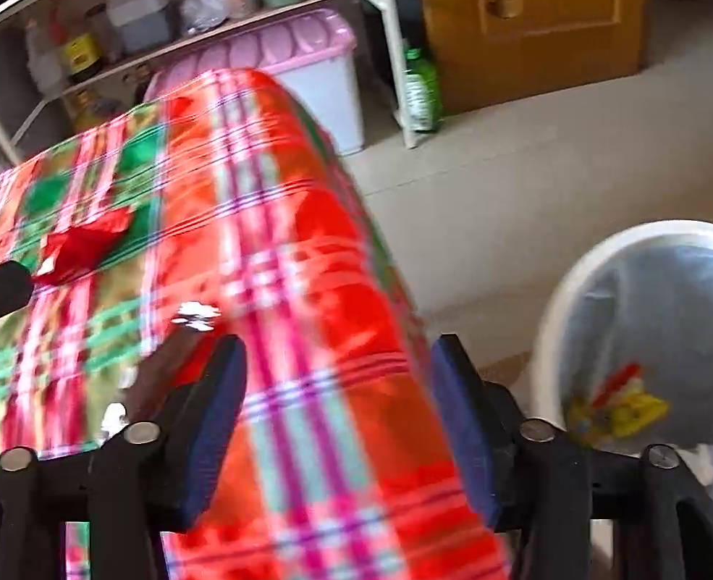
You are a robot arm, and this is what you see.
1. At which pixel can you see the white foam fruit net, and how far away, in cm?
I don't see a white foam fruit net.
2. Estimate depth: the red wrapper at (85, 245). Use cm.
around 26.1 cm
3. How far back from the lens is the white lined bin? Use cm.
around 24.6 cm
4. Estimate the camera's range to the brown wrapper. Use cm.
around 19.4 cm
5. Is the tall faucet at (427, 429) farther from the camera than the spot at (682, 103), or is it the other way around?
This photo doesn't show any tall faucet.
